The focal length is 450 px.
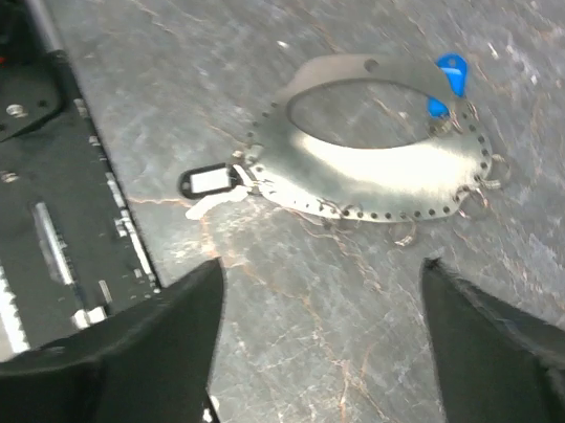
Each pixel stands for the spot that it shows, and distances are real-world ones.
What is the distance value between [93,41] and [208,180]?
157mm

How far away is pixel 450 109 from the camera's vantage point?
30.0cm

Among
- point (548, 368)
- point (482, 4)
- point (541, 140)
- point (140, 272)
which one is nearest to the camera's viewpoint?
point (548, 368)

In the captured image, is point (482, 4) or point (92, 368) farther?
point (482, 4)

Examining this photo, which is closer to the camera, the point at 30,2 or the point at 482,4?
the point at 482,4

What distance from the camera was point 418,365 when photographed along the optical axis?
0.944 feet

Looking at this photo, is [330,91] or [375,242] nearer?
[375,242]

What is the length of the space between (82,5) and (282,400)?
35.1 cm

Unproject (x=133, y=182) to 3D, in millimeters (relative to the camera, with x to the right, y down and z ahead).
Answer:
(-113, -22, 359)

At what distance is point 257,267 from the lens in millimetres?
325

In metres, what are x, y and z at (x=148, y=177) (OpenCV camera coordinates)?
(-0.101, -0.026, 0.357)

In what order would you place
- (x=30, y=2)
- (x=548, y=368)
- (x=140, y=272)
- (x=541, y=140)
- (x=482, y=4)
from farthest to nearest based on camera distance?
1. (x=30, y=2)
2. (x=140, y=272)
3. (x=482, y=4)
4. (x=541, y=140)
5. (x=548, y=368)

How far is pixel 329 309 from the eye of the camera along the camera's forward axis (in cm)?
30.8

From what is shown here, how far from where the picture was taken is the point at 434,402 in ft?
0.927

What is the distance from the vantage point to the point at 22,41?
1.276 ft

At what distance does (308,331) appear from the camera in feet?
1.017

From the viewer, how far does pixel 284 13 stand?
13.48 inches

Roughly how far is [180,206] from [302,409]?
16.9 centimetres

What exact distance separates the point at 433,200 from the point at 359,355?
11.6 cm

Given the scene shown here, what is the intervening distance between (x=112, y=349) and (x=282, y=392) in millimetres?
253

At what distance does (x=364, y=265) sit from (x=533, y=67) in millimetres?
175

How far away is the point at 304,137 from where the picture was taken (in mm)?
326

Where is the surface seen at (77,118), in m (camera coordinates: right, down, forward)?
(-0.162, -0.074, 0.378)
